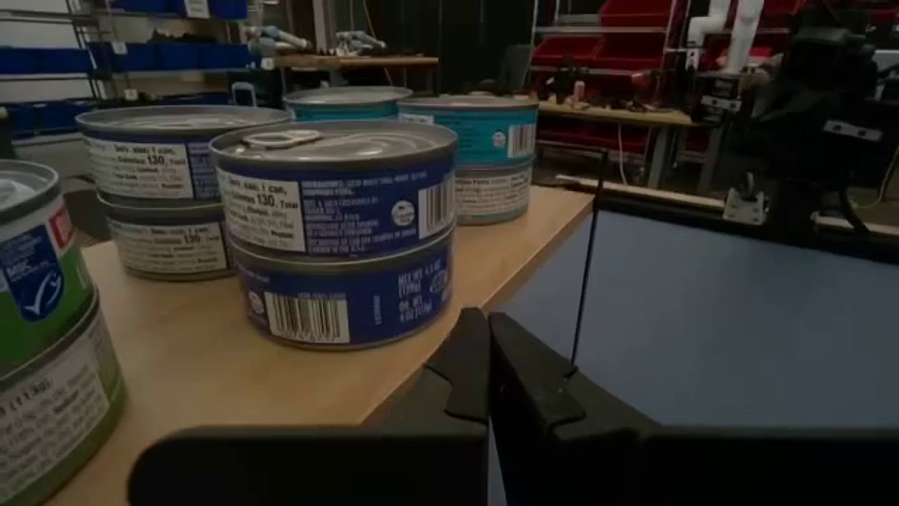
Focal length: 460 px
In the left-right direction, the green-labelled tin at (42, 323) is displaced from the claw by 9.4 cm to the left.
